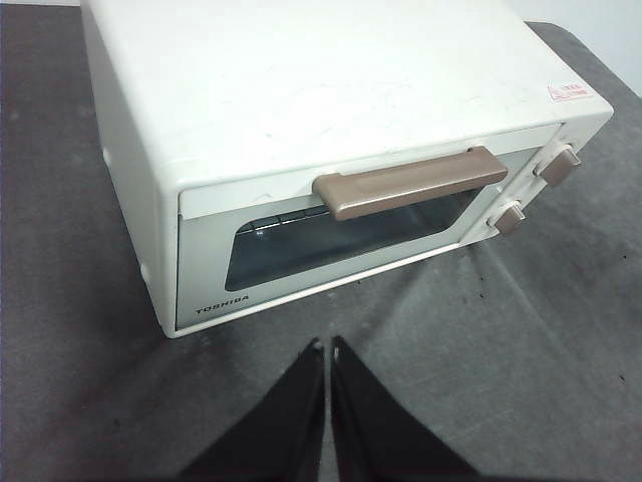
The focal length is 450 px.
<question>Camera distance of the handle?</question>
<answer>249 mm or so.</answer>
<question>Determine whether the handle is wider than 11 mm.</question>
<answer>yes</answer>
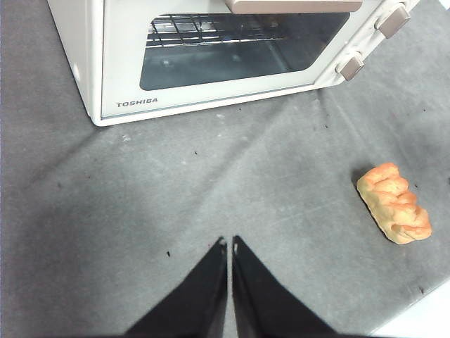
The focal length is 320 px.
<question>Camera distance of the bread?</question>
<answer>391 mm or so.</answer>
